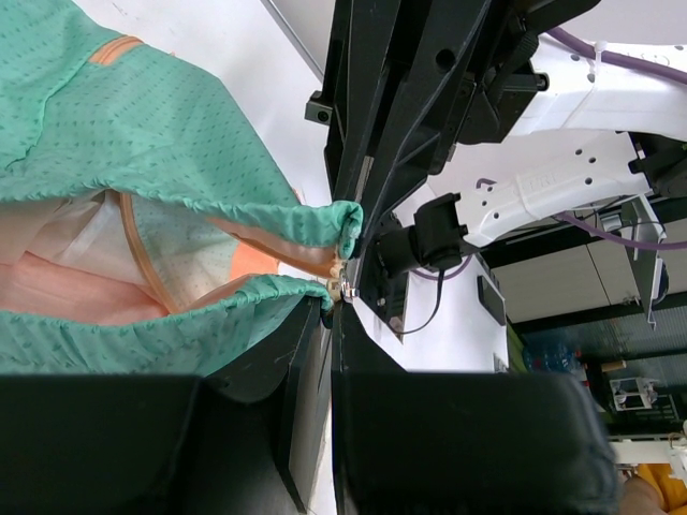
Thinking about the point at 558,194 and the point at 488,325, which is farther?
the point at 488,325

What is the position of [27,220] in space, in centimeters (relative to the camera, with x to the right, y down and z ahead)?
(-18.6, -2.4, 24.6)

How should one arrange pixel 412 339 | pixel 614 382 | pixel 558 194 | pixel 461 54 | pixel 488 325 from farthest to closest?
pixel 614 382 > pixel 488 325 > pixel 412 339 > pixel 558 194 > pixel 461 54

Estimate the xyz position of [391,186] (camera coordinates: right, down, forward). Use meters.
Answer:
(0.021, -0.034, 0.188)

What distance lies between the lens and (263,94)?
519mm

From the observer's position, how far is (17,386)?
34 millimetres

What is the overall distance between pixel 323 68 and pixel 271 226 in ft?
1.967

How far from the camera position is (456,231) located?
20.75 inches

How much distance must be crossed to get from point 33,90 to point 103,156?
66 millimetres

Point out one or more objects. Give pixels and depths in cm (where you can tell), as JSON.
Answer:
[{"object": "orange zipper tape", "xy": [145, 263], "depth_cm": 28.7}, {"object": "hem", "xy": [269, 296]}]

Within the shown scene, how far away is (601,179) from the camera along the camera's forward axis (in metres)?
0.422

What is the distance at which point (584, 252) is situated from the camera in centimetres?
323.8

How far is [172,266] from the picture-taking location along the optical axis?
0.970 ft

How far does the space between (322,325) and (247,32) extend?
20.15 inches

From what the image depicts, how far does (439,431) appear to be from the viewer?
31 millimetres

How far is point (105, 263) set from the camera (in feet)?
0.903

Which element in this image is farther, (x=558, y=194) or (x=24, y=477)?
(x=558, y=194)

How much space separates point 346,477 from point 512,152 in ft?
2.796
